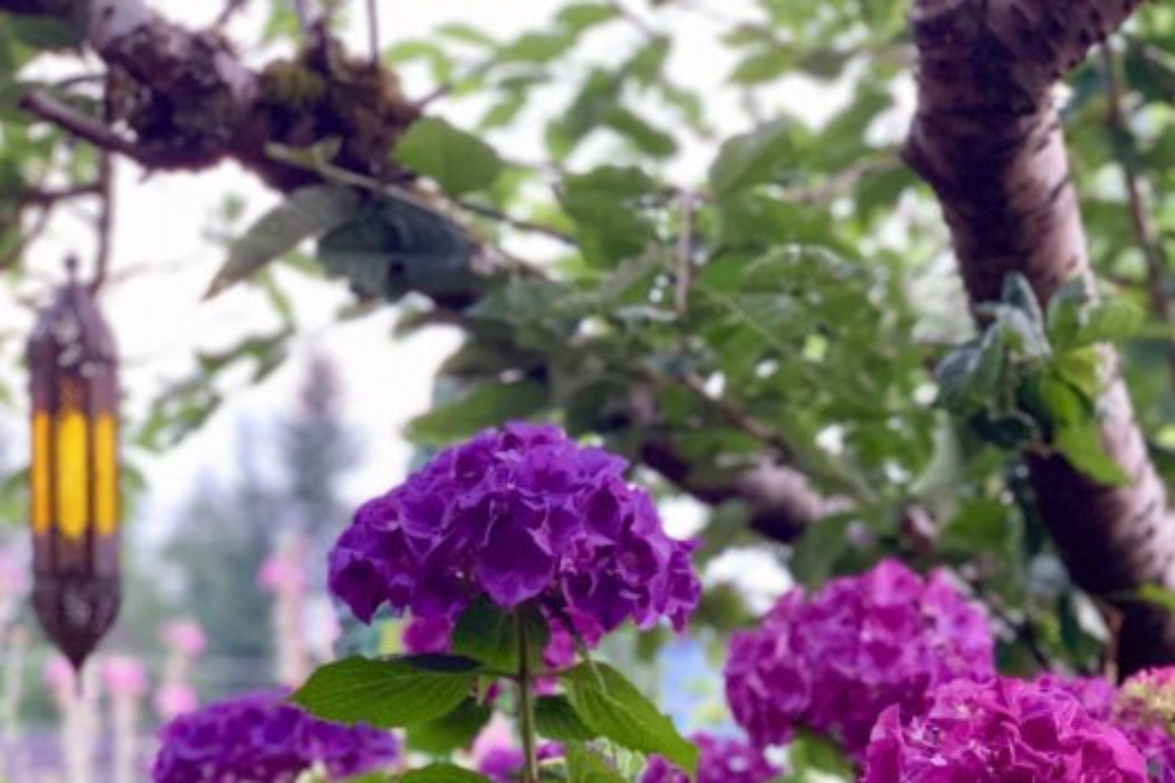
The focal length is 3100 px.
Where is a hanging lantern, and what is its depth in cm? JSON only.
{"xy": [76, 472], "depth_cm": 277.4}
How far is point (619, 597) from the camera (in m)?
1.610
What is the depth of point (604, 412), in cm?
252.1
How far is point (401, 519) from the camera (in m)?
1.595
